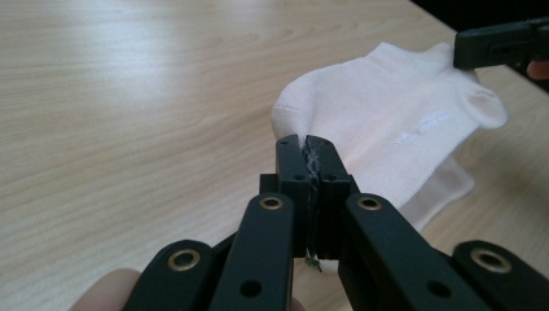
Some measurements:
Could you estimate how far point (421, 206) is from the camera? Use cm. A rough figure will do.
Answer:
Approximately 21 cm.
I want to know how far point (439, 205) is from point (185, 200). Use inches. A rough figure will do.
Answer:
Approximately 7 in.
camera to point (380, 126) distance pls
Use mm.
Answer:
Approximately 131 mm.
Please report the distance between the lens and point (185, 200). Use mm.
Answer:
Approximately 163 mm.
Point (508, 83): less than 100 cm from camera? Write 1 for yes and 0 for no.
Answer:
1
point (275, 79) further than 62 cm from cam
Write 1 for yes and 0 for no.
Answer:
0
